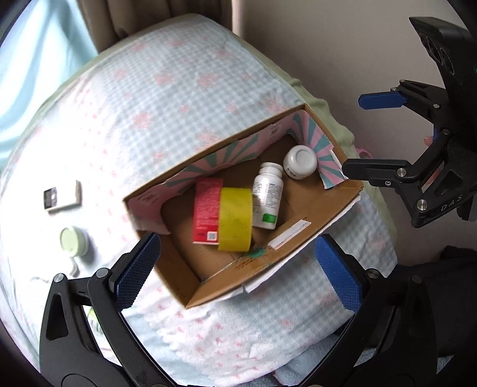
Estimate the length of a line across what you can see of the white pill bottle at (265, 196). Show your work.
Actual size ~ 10.7 cm
Endpoints: (260, 227), (272, 162)
Apparent size = sqrt((272 - 260)**2 + (227 - 162)**2) = 66 px
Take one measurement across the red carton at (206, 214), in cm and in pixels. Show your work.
Actual size ~ 10.3 cm
Endpoints: (204, 243), (209, 178)
Apparent size = sqrt((209 - 204)**2 + (243 - 178)**2) = 65 px
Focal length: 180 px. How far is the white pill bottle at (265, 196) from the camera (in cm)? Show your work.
Distance from the camera = focal length * actual size / apparent size = 180 * 10.7 / 66 = 29.2 cm
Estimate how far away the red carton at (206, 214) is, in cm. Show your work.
Distance from the camera = focal length * actual size / apparent size = 180 * 10.3 / 65 = 28.5 cm
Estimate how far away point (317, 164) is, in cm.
32.0
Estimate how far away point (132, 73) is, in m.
0.37
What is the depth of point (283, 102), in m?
0.37
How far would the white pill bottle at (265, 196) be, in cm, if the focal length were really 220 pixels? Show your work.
Distance from the camera = focal length * actual size / apparent size = 220 * 10.7 / 66 = 35.7 cm
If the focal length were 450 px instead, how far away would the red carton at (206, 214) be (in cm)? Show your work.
Distance from the camera = focal length * actual size / apparent size = 450 * 10.3 / 65 = 71.3 cm
